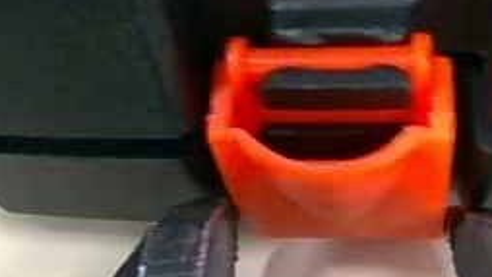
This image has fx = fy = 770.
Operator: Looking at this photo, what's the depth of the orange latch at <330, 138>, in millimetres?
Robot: Looks like 85mm.
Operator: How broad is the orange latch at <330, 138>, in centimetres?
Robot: That'd be about 2.6cm.
